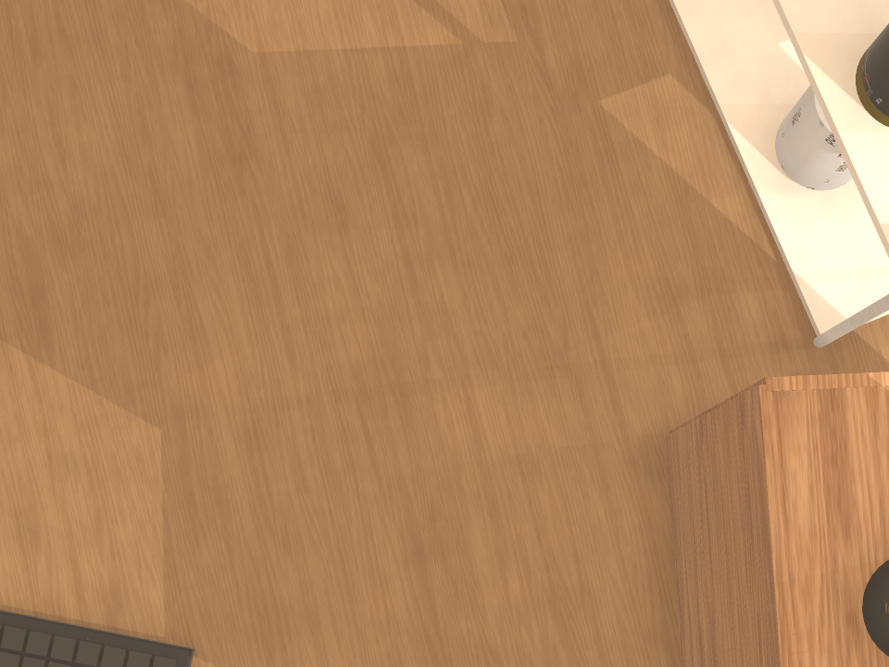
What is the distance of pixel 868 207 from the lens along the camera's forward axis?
95.3 centimetres

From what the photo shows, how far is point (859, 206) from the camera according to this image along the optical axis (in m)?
1.166

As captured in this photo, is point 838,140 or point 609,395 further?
point 609,395

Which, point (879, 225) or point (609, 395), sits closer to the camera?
point (879, 225)

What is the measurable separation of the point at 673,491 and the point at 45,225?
1.734 ft

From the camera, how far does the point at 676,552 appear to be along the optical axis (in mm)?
1123

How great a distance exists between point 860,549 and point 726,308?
0.389 meters

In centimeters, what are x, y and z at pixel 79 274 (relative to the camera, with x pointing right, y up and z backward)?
(-28.5, 4.6, -116.7)

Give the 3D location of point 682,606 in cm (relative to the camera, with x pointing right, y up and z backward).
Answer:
(17.6, -20.2, -110.4)

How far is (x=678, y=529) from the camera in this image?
43.68 inches

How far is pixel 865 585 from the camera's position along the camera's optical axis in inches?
31.38

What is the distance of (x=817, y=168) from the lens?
3.646ft

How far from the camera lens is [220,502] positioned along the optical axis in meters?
1.141

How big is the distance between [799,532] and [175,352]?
543mm

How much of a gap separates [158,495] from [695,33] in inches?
21.84

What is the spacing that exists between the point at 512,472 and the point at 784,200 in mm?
301

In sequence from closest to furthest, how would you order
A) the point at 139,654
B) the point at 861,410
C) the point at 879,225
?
the point at 861,410
the point at 879,225
the point at 139,654

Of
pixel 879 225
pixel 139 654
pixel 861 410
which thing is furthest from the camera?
pixel 139 654

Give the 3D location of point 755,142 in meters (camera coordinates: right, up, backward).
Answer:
(0.244, 0.150, -1.174)

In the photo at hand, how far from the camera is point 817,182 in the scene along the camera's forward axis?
114.1cm

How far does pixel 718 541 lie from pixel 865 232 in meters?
0.335

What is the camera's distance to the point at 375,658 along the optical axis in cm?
112.4

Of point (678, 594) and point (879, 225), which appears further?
point (678, 594)
